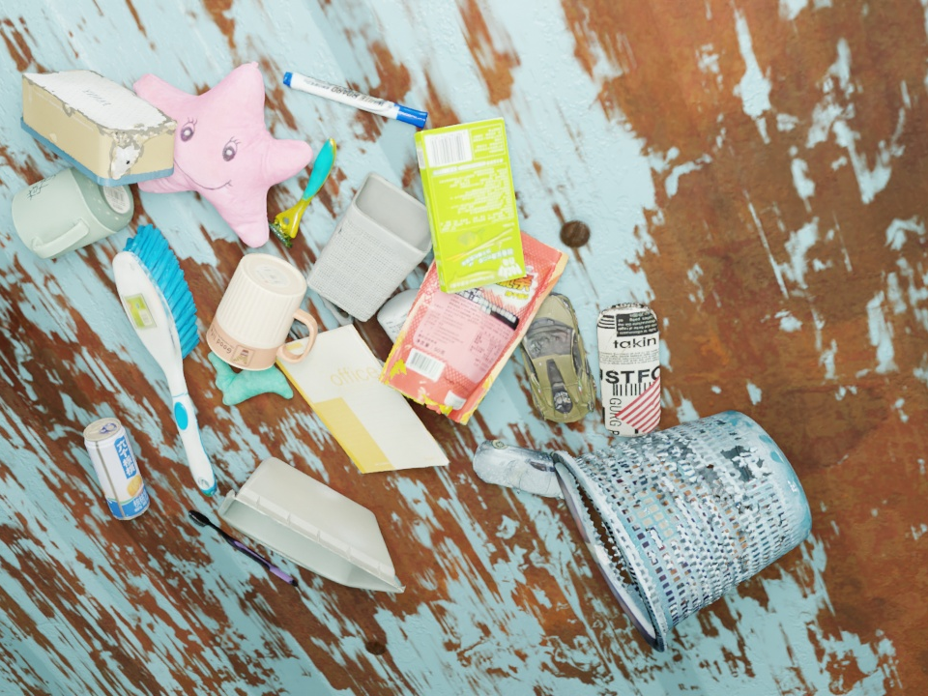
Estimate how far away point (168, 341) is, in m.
1.000
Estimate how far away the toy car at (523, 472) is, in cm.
105.3
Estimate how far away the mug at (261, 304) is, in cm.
98.4
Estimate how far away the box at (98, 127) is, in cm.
87.0
